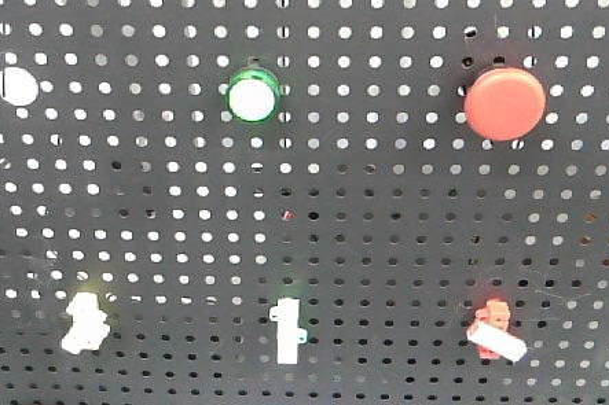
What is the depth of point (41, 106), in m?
0.368
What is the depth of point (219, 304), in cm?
42.2
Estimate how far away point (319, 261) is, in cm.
40.6
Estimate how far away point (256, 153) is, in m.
0.375
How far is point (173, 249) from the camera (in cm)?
40.5
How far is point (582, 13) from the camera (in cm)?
33.8
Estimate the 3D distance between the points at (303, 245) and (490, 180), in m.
0.114
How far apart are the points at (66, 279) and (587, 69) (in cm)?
32.7
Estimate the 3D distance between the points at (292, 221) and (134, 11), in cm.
14.6
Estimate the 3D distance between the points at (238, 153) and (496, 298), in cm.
18.3
